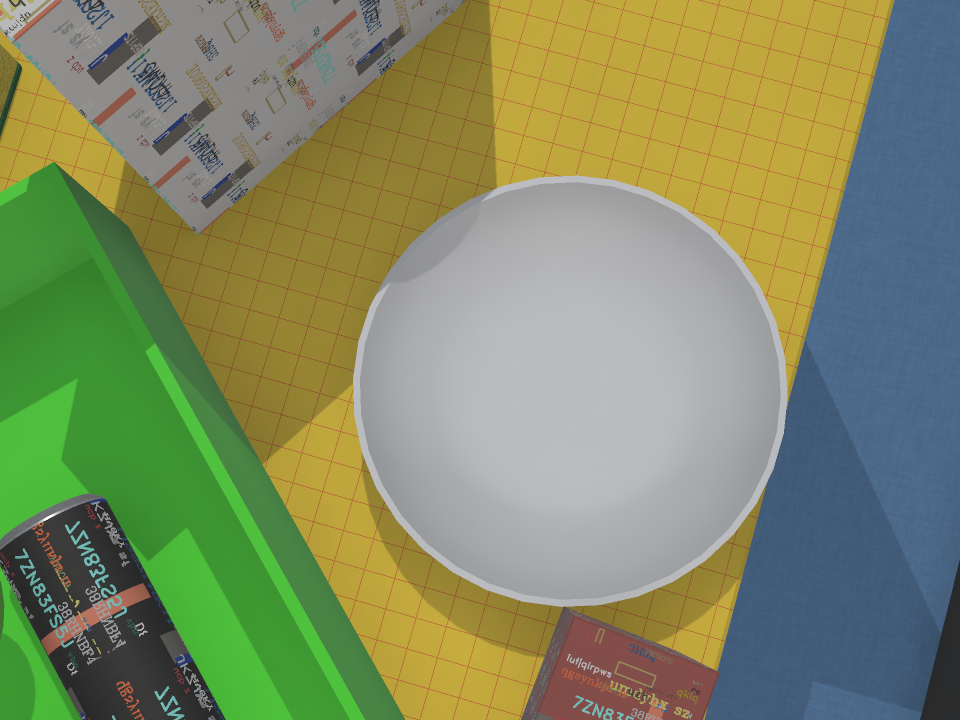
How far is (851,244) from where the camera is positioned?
5.467 feet

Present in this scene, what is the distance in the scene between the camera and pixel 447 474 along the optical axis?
72.0 centimetres

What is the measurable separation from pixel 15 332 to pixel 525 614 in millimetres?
271

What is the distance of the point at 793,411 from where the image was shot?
1.645 m

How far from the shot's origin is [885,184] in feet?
5.491

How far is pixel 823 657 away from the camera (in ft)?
5.283

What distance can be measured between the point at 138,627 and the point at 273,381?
5.16 inches

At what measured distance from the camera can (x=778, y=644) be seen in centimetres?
161.3

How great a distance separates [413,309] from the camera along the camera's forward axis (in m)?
0.719

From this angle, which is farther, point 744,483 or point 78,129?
point 78,129

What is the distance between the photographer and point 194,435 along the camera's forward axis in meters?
0.618

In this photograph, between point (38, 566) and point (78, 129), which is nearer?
point (38, 566)

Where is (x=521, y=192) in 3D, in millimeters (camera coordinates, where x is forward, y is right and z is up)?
(708, 18, 75)

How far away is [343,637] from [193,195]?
204 millimetres

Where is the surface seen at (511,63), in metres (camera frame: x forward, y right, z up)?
(0.758, 0.015, 0.141)

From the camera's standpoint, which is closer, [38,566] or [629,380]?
[38,566]

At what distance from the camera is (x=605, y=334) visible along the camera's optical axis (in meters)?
0.735

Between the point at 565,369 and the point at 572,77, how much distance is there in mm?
140

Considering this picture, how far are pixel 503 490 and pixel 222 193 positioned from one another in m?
0.187

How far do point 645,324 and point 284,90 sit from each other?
0.196 meters

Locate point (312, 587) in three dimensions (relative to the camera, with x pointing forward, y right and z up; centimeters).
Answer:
(66.6, -7.0, -9.5)
